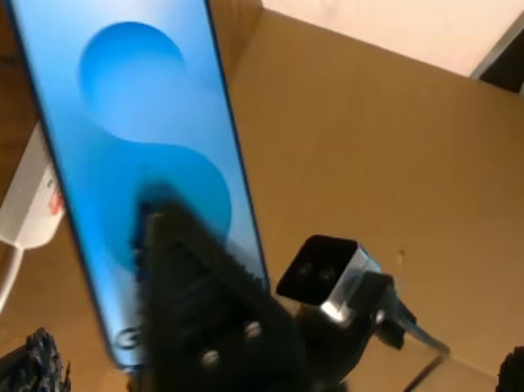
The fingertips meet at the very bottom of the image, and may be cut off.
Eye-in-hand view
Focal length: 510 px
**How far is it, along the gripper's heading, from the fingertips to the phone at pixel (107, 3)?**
around 12.5 centimetres

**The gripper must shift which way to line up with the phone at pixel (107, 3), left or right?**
left

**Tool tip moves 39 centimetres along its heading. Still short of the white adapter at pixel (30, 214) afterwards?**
no

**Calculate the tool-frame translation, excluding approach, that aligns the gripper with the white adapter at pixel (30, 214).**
20.8 centimetres to the left; 12.8 centimetres down

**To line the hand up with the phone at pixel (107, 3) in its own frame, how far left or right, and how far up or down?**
6.3 centimetres to the left; 5.3 centimetres up

